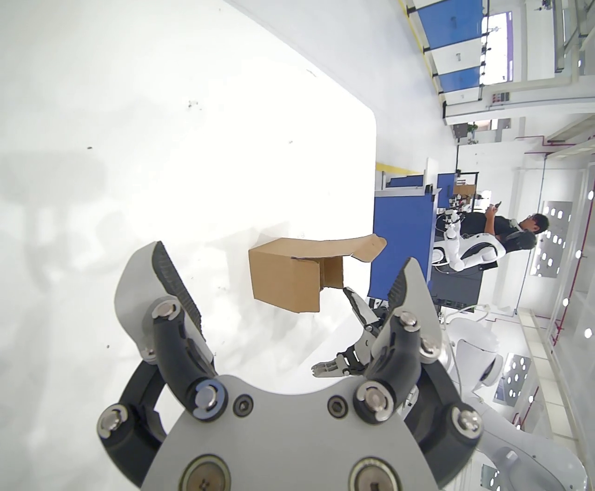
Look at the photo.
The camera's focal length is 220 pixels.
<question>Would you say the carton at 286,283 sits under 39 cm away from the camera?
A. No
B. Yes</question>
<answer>B. Yes</answer>
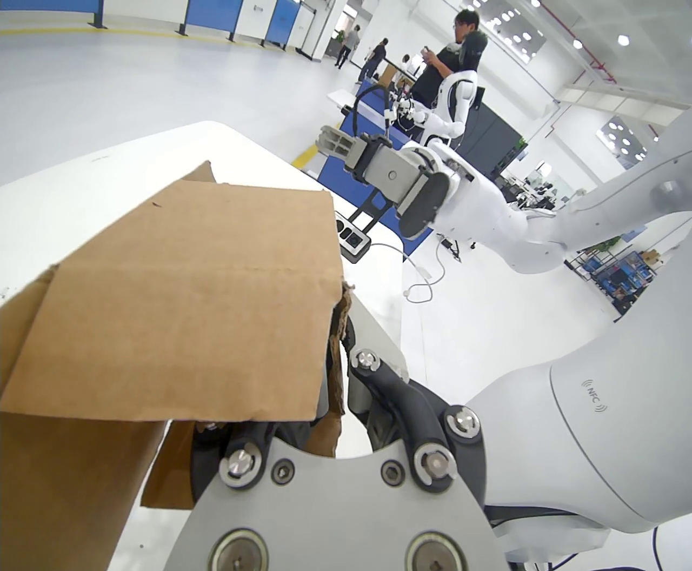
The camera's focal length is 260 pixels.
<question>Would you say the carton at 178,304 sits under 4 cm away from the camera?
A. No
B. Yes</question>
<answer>A. No</answer>
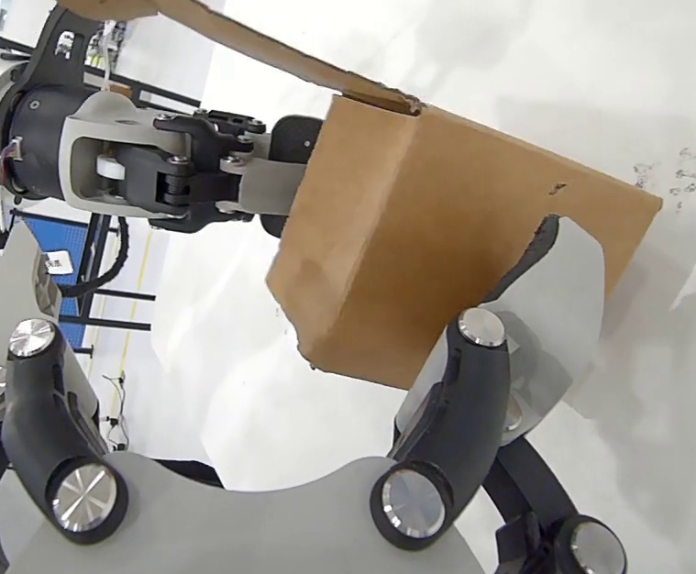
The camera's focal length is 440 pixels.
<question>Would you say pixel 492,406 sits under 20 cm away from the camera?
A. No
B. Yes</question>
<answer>B. Yes</answer>
